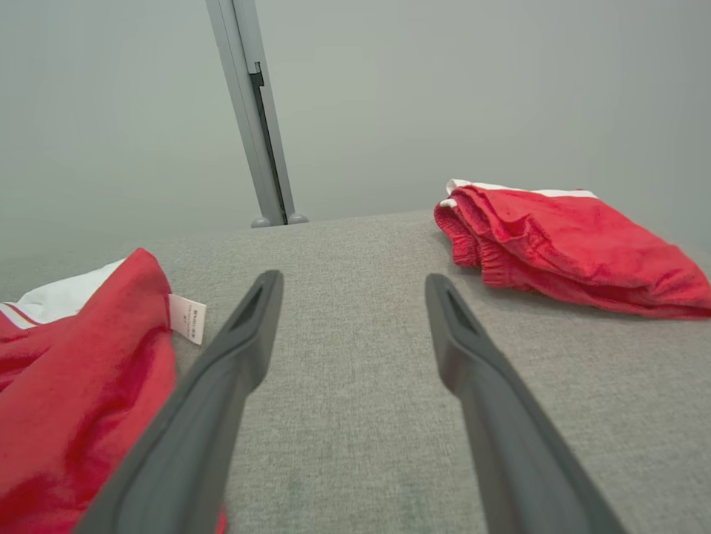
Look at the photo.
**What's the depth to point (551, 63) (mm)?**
539 mm

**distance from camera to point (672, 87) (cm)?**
55.6 cm

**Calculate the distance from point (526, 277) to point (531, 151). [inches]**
19.1 in

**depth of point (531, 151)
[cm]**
61.4 cm

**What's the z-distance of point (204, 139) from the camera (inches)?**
23.3 in

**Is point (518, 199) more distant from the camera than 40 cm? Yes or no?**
no

